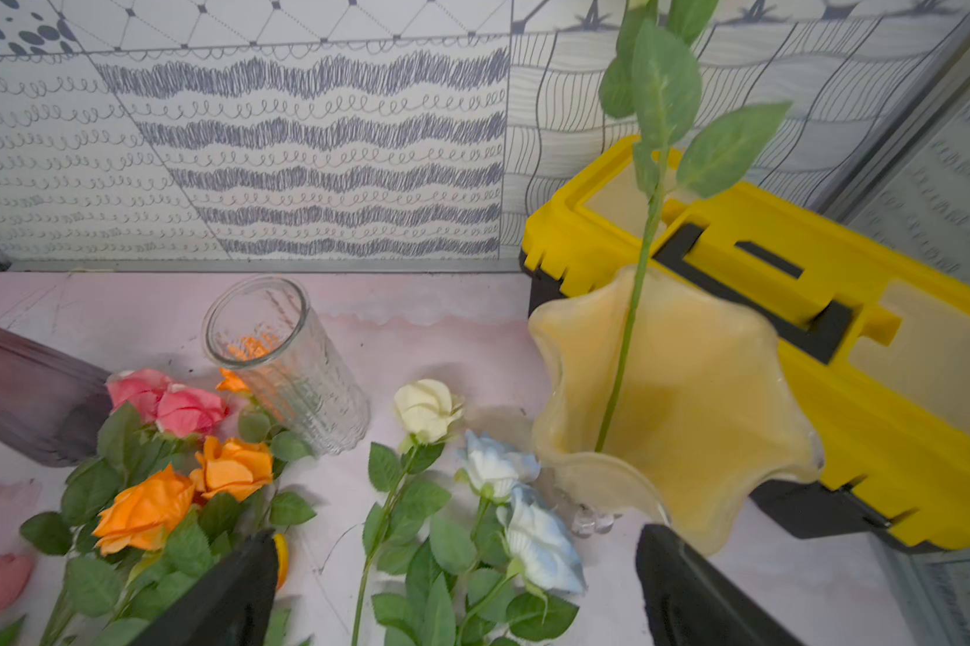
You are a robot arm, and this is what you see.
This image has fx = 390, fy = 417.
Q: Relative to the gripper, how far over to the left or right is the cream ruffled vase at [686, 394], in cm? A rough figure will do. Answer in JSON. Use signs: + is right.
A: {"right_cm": 16}
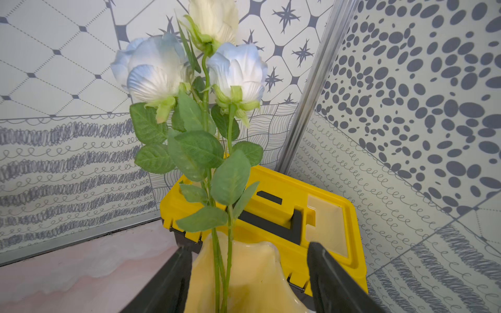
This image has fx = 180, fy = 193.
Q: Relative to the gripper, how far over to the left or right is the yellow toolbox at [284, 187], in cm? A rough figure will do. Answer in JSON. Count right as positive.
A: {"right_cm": 7}
